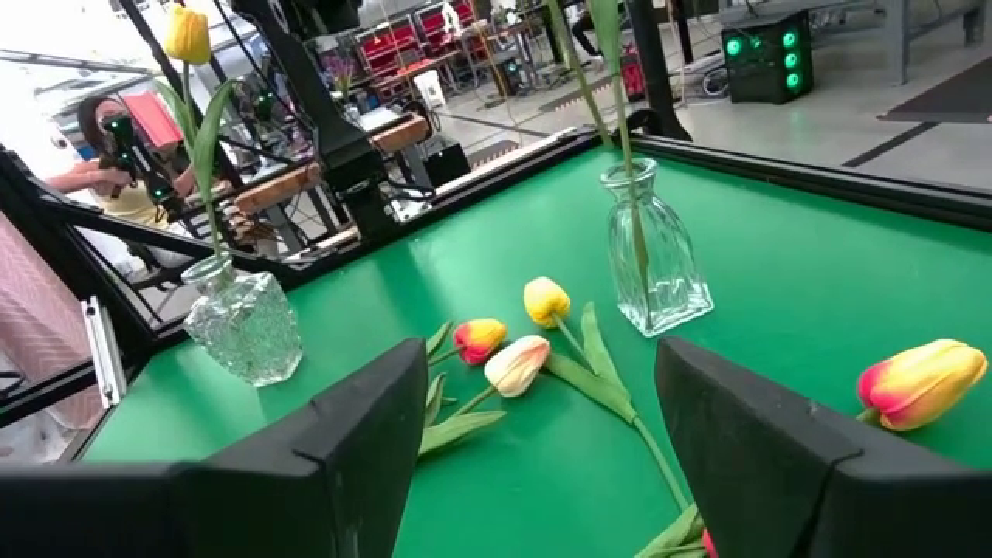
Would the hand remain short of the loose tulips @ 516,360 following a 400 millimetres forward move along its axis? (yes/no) no
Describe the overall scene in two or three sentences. A black two-jaw gripper is over a green tabletop with several tulips lying loose on it and two clear glass vases, each holding a stem. The table has a black frame, and behind it is a workshop or lab with benches and equipment. A person at the left edge is holding a dark device with green lights.
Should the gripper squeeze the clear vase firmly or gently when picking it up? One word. Gently
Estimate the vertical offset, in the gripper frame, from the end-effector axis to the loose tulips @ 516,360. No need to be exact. 117 millimetres down
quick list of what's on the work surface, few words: loose tulips, two clear glass vases with stems
